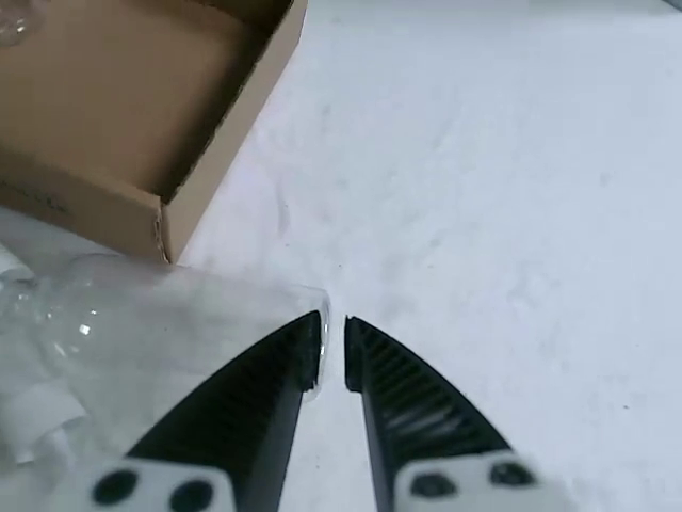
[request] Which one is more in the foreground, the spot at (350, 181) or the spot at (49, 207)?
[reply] The spot at (49, 207).
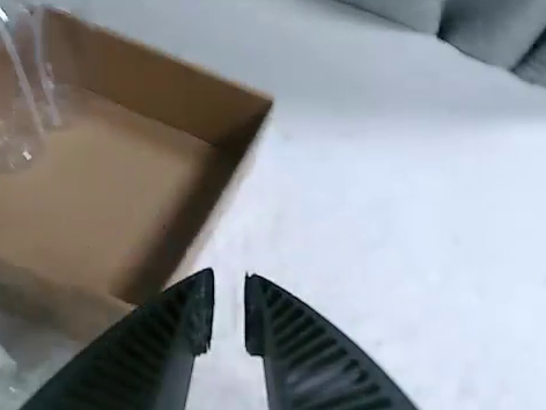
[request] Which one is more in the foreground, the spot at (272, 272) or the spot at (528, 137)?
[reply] The spot at (272, 272).
